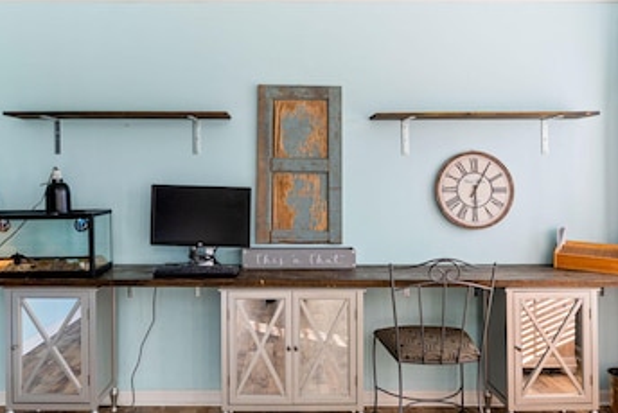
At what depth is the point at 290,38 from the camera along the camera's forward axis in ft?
11.5

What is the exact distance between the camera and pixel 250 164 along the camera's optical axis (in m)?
3.55

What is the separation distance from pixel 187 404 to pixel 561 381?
216cm

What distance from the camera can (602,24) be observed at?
3421 millimetres

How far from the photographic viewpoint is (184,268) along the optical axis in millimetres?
3235

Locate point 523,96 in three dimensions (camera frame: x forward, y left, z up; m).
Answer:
(3.46, -1.32, 0.68)

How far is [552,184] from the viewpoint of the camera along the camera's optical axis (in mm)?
3493

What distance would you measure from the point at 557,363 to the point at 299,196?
1.71 m

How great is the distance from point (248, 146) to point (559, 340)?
6.79ft

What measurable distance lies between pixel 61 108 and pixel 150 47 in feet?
2.14

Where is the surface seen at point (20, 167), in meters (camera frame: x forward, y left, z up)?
(3.61, 1.75, 0.25)

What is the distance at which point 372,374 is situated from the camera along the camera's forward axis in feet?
11.7

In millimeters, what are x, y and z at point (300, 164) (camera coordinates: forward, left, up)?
(3507, 45, 263)

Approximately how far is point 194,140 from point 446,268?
65.8 inches

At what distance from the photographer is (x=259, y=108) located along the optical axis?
351 cm

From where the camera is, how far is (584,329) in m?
3.06

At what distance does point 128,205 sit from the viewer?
11.8 ft

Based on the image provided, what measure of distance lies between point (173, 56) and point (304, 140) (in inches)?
37.6
